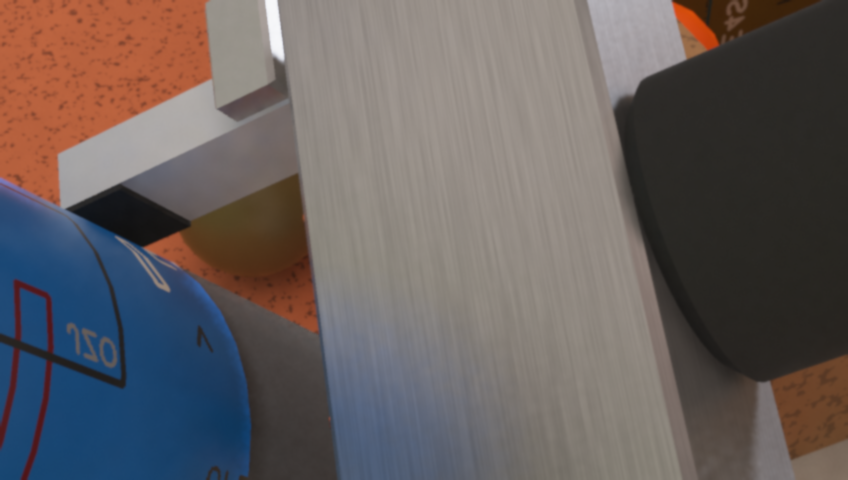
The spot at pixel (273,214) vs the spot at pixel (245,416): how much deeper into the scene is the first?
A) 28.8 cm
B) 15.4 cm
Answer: A) 28.8 cm
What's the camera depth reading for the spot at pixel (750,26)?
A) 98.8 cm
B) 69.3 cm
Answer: B) 69.3 cm
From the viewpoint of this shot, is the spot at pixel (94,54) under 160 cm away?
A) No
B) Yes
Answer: B) Yes
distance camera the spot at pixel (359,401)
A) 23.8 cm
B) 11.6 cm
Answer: A) 23.8 cm
